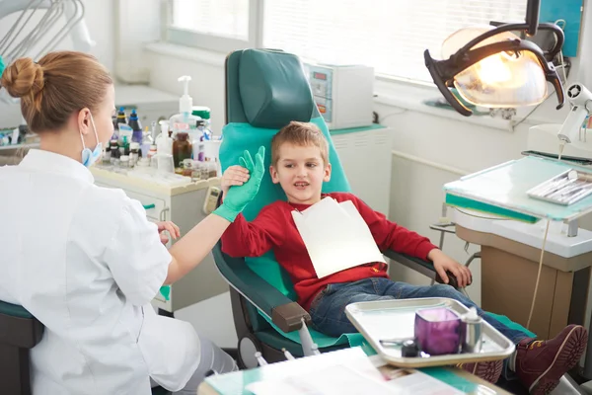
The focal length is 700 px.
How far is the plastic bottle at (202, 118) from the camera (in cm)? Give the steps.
Edge pixels: (203, 106), (203, 129)
Physical size: about 9.5 cm
Size in pixels = 129 - 106 = 23 px
Depth = focal length * physical size / size in pixels = 700 * 9.5 / 23 = 289.1 cm
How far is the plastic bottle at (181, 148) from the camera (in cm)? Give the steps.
Edge pixels: (178, 132), (179, 167)
Physical size: about 13.4 cm
Size in pixels = sqrt((179 - 178)^2 + (167 - 132)^2) = 35 px
Depth = focal length * physical size / size in pixels = 700 * 13.4 / 35 = 268.0 cm
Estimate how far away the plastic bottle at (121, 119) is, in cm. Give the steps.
Edge pixels: (122, 106), (119, 129)
Physical size: about 9.4 cm
Size in pixels = sqrt((122 - 119)^2 + (129 - 106)^2) = 23 px
Depth = focal length * physical size / size in pixels = 700 * 9.4 / 23 = 286.1 cm
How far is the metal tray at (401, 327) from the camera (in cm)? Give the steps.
Edge pixels: (345, 309), (514, 350)
Physical size: about 33.4 cm
Size in pixels = sqrt((514 - 345)^2 + (350 - 309)^2) = 174 px
Depth = focal length * physical size / size in pixels = 700 * 33.4 / 174 = 134.4 cm
